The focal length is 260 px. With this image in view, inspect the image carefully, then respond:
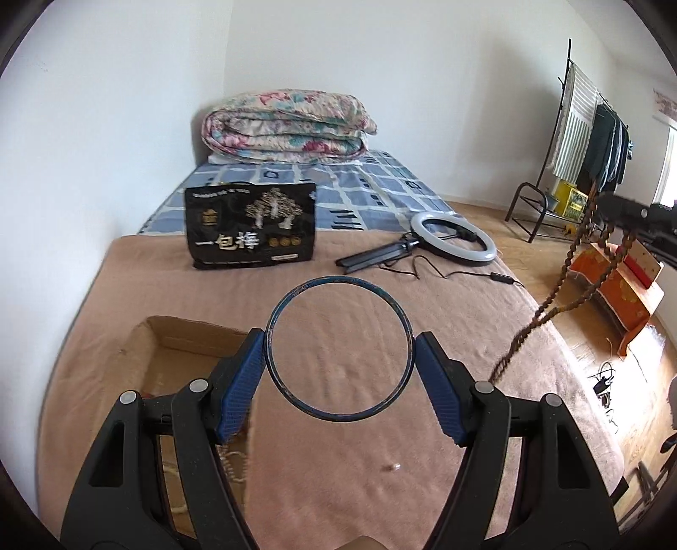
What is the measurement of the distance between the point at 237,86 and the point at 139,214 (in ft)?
3.400

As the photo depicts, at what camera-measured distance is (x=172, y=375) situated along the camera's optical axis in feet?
0.852

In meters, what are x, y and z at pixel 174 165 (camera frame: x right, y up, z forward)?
(-0.574, 0.353, 0.725)

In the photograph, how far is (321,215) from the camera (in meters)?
0.681

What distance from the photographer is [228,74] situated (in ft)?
3.463

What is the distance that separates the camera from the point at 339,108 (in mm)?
901

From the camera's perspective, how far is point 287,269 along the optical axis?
470 mm

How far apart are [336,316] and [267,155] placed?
0.845m

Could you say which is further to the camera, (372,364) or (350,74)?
(350,74)

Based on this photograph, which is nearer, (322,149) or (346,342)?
(346,342)

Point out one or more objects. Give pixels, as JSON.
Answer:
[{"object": "brown wooden bead strand", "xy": [542, 319]}, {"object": "thin dark-blue bangle", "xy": [338, 348]}]

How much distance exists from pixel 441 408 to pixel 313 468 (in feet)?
0.731

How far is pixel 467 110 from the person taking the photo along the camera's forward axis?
1.383 metres

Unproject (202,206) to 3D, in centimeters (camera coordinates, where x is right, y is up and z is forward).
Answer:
(-22.5, 10.0, 38.0)

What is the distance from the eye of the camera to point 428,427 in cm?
26.1

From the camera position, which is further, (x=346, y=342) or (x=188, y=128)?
(x=188, y=128)

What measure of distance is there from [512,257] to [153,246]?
1.658 m

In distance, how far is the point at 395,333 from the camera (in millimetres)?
381
